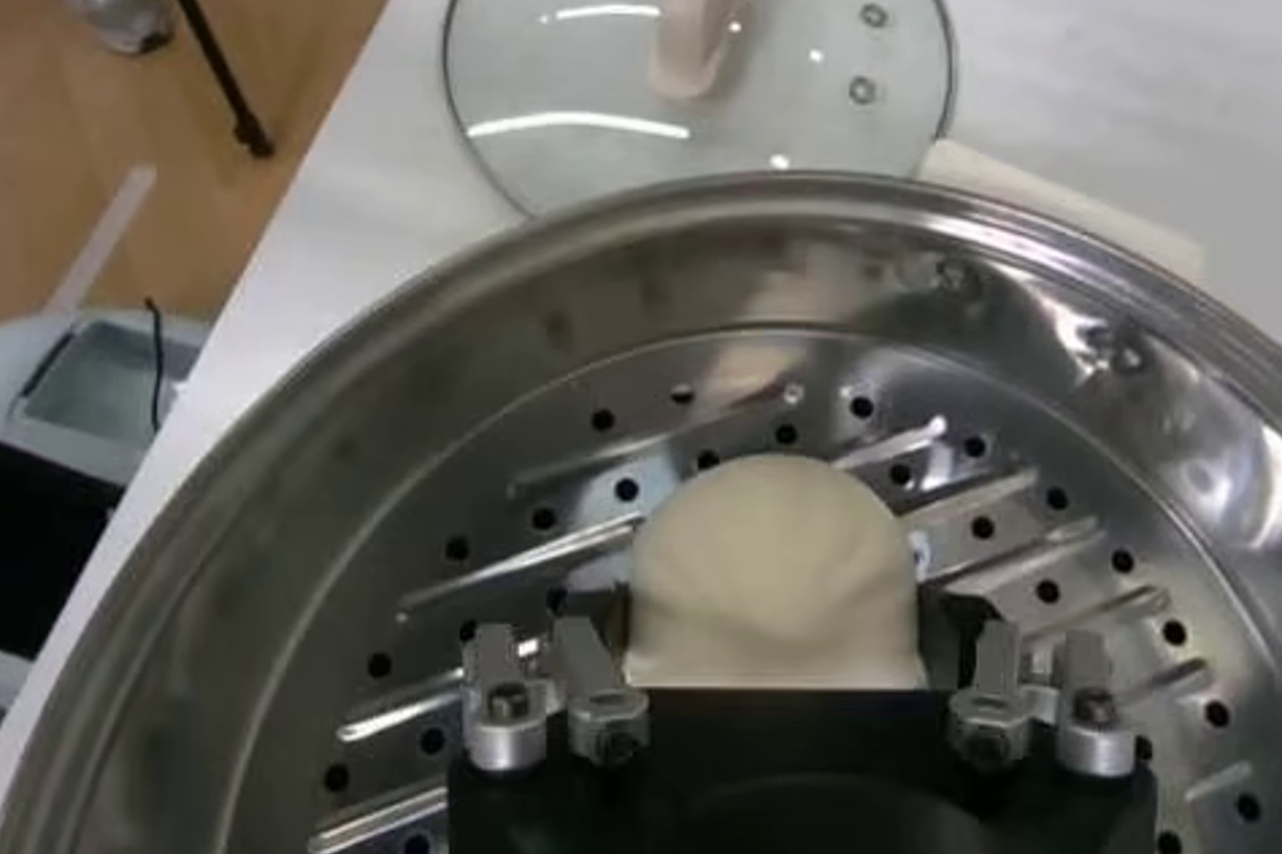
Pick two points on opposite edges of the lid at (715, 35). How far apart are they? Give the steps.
Real span ~ 27.9 cm
Endpoints: (444, 64), (942, 12)
Span in pixels = sqrt((942 - 444)**2 + (64 - 12)**2) = 501 px
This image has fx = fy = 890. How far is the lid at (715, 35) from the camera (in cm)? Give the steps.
Distance from the camera = focal length * real span / span in pixels = 890 * 27.9 / 501 = 49.6 cm
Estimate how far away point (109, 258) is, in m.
1.256
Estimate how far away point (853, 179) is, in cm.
21.4
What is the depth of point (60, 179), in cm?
129.9
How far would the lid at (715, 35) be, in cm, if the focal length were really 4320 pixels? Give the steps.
Distance from the camera = focal length * real span / span in pixels = 4320 * 27.9 / 501 = 240.6 cm
